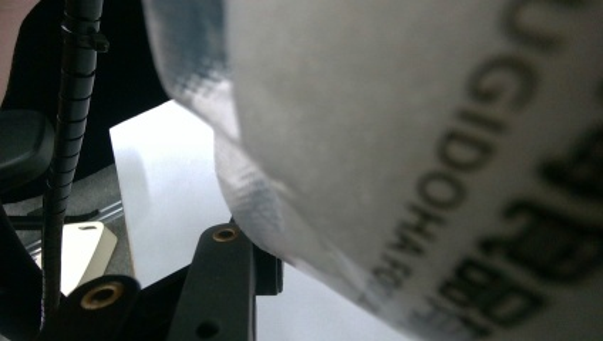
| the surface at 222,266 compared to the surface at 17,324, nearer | surface at 222,266 |
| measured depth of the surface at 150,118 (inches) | 14 |
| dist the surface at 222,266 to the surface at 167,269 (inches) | 7 |
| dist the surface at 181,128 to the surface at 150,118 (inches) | 2 |
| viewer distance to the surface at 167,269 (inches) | 9 |
